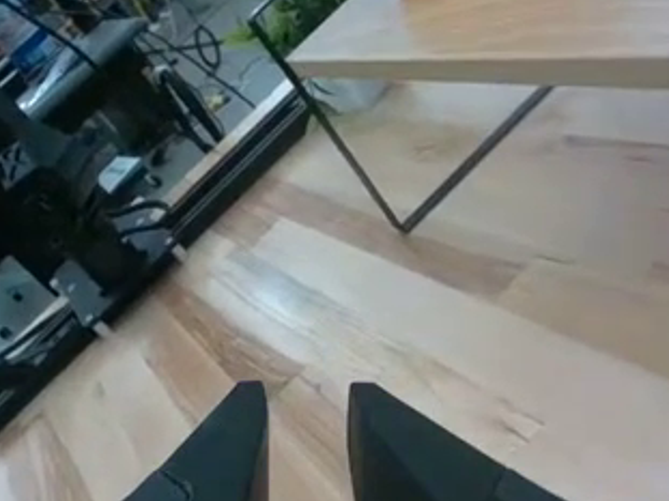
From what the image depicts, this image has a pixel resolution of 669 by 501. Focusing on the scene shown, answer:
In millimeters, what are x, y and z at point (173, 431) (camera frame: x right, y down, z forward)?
(-115, 128, 482)

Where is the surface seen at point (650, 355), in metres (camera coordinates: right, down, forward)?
(0.136, 0.047, 0.324)

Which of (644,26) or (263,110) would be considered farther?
(263,110)

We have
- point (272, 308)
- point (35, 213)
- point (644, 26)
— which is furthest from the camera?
point (35, 213)

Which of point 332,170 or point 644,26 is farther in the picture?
point 332,170

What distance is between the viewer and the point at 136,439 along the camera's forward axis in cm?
49.9

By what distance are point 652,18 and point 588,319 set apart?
6.54 inches

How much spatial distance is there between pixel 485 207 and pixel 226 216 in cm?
30.8

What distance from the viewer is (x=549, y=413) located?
1.079 feet

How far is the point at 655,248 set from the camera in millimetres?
369

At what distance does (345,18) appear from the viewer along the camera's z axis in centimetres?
42.2

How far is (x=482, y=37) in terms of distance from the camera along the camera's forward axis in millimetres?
292

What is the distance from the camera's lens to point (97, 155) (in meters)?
0.649

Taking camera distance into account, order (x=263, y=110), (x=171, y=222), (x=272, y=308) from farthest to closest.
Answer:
(x=263, y=110) > (x=171, y=222) > (x=272, y=308)

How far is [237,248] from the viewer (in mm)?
635

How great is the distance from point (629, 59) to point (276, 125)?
56.4cm

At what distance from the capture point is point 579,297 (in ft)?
1.215

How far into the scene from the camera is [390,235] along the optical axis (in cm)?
50.9

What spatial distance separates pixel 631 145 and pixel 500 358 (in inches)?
6.28

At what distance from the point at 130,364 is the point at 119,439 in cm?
9.4

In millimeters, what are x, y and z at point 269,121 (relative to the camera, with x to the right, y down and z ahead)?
(-73, -141, 774)

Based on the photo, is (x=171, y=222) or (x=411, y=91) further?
(x=171, y=222)
